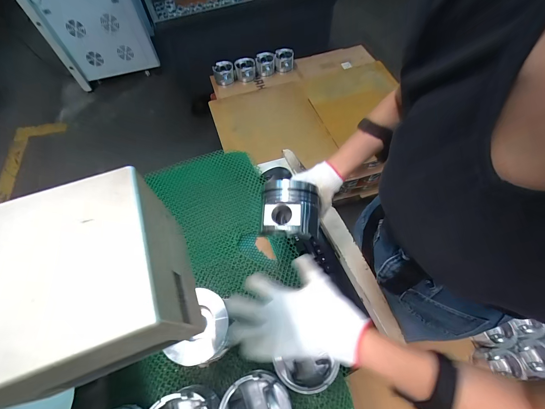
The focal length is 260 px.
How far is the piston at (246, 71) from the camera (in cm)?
147.4
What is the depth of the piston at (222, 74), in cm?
144.8
